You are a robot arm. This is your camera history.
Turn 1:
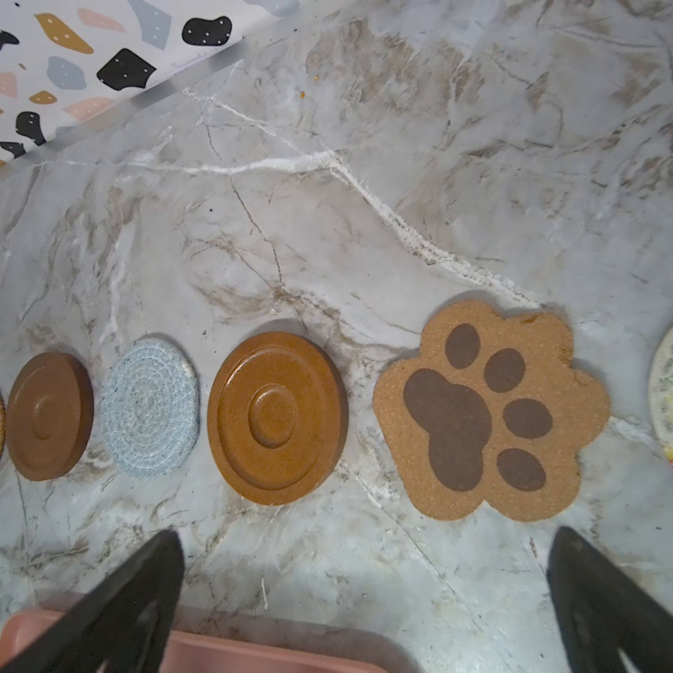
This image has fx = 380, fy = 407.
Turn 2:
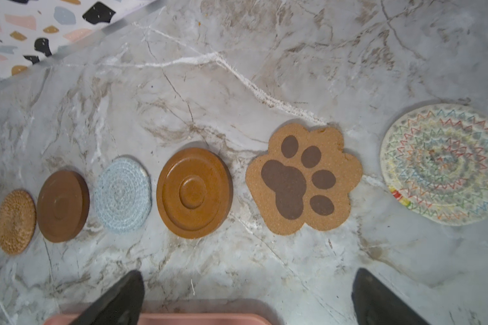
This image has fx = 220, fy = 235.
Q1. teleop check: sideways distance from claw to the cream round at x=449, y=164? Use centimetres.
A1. Right: 19.2 cm.

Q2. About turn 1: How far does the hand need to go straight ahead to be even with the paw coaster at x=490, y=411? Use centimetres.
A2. Around 10.8 cm.

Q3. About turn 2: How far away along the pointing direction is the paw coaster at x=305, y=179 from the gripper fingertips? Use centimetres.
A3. Around 14.2 cm.

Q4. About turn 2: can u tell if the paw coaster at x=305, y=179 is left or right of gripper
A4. Right.

